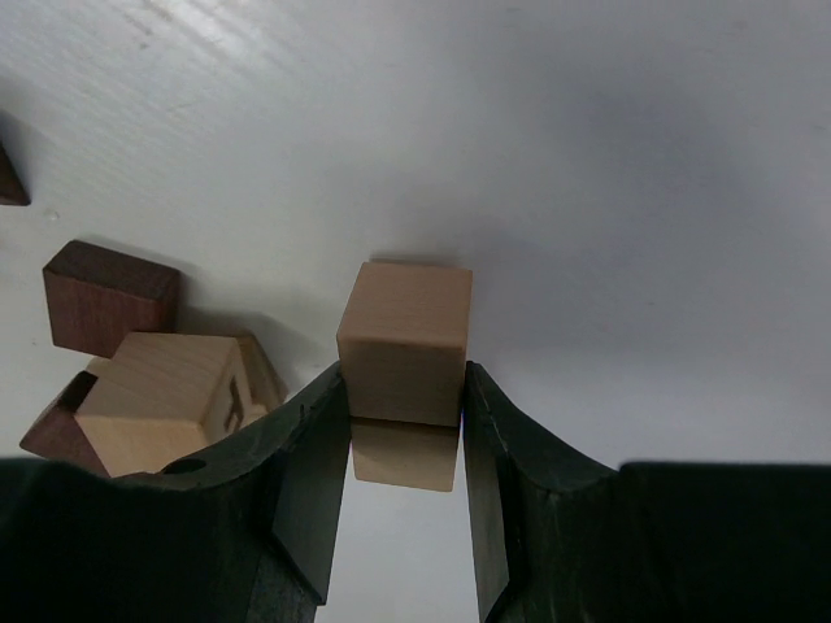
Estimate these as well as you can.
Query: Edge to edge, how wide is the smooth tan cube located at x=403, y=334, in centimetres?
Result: 3.0cm
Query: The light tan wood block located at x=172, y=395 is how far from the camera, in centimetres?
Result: 12.5cm
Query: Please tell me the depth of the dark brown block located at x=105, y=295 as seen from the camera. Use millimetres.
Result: 133mm
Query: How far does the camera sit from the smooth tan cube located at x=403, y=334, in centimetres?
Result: 11.8cm
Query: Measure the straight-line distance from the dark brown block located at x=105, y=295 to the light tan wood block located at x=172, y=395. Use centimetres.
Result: 3.4cm
